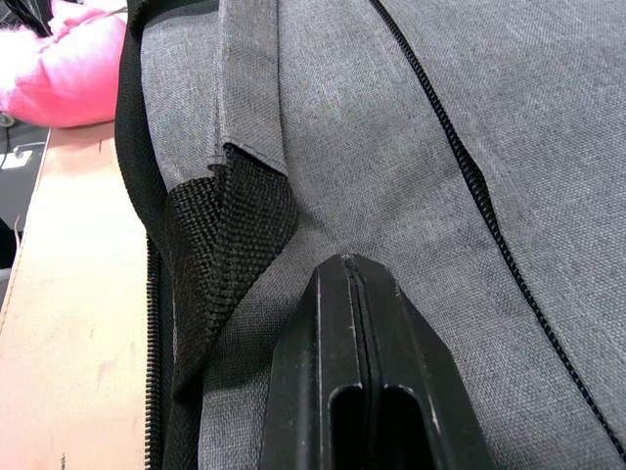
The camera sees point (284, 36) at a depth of 12.7 centimeters.
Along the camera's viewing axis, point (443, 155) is 10.3 centimeters out.
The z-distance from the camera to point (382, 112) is 10.5 centimeters.
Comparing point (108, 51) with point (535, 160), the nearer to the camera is point (535, 160).
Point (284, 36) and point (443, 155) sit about 6.7 centimeters from each other.
